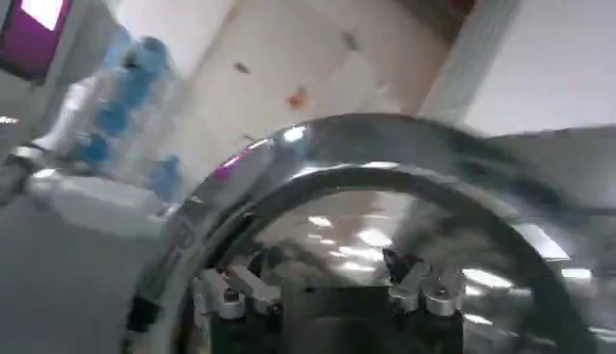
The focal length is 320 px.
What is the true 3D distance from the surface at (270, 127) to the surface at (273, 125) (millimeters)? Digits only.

34

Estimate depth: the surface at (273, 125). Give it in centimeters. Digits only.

310.0

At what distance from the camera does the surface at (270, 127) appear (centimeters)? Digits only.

309.8

